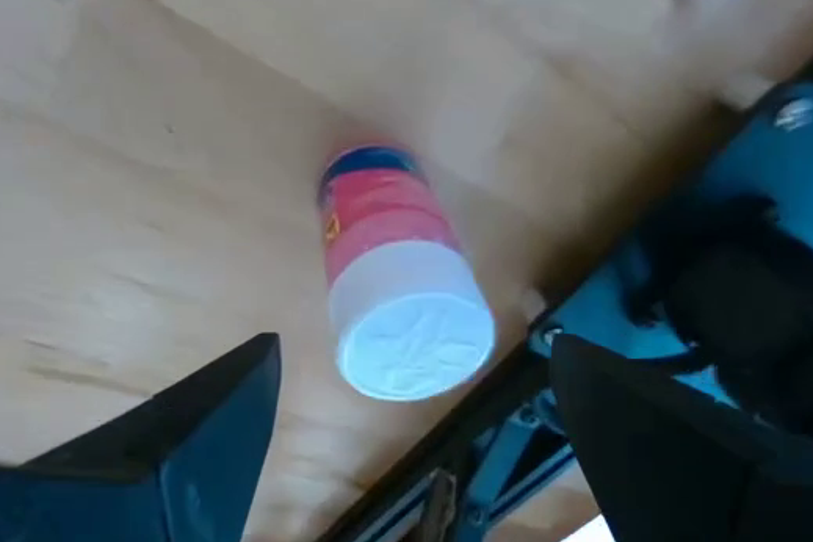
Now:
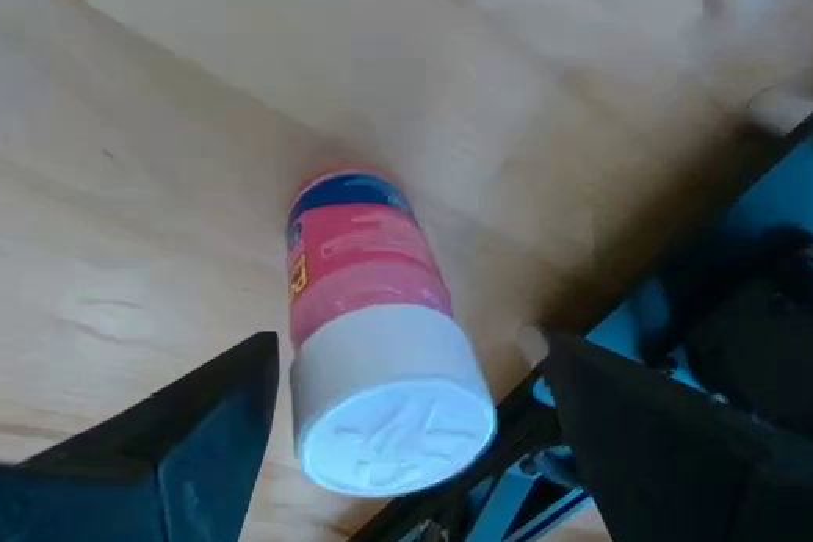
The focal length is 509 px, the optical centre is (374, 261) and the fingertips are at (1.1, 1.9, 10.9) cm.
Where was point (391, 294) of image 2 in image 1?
[408, 234]
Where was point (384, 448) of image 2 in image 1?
[406, 353]
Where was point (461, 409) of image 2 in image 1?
[466, 320]
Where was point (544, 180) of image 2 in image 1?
[537, 155]
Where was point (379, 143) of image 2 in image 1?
[395, 120]
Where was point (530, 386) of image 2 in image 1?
[527, 338]
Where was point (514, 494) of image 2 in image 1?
[514, 443]
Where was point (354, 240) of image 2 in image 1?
[377, 196]
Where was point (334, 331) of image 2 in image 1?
[362, 265]
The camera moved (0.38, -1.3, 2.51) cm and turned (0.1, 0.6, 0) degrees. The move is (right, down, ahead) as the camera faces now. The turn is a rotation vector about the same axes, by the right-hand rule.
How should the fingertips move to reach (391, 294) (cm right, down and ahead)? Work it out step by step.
Same point in image 1: (408, 234)
Lens distortion: small
Without the rotation = (408, 234) rotated by (-0.1, -0.6, 0) degrees = (403, 235)
Disparity in y = 235 - 294 = -59 px
Pixels from centre = 235 - 261 = -26 px
Depth = (focal length · move down - pixels from centre · move ahead) / disparity = (509 · (-1.3) - (-26) · 2.51) / (-59) = (-661.7 - (-65.26)) / (-59) = -596.44 / (-59) = 10.1 cm
Right of the camera = (x - centre x) · depth / focal length = (391 - 374) · 10.1 / 509 = 0.3 cm
Down from the camera = (y - centre y) · depth / focal length = (294 - 261) · 10.1 / 509 = 0.7 cm
From the fingertips = (right, down, depth) - fingertips = (0.3, 0.7, 10.1) - (1.1, 1.9, 10.9) = (-0.8, -1.2, -0.8) cm
Is that point where the fingertips would close? maybe
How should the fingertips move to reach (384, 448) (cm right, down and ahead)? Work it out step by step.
Same point in image 1: (406, 353)
Lens distortion: small
Without the rotation = (406, 353) rotated by (-0.1, -0.6, 0) degrees = (401, 354)
Disparity in y = 354 - 448 = -94 px
Pixels from centre = 354 - 261 = 93 px
Depth = (focal length · move down - pixels from centre · move ahead) / disparity = (509 · (-1.3) - 93 · 2.51) / (-94) = (-661.7 - 233.43) / (-94) = -895.13 / (-94) = 9.5 cm
Right of the camera = (x - centre x) · depth / focal length = (384 - 374) · 9.5 / 509 = 0.2 cm
Down from the camera = (y - centre y) · depth / focal length = (448 - 261) · 9.5 / 509 = 3.5 cm
From the fingertips = (right, down, depth) - fingertips = (0.2, 3.5, 9.5) - (1.1, 1.9, 10.9) = (-0.9, 1.6, -1.4) cm
Is that point where the fingertips would close? maybe
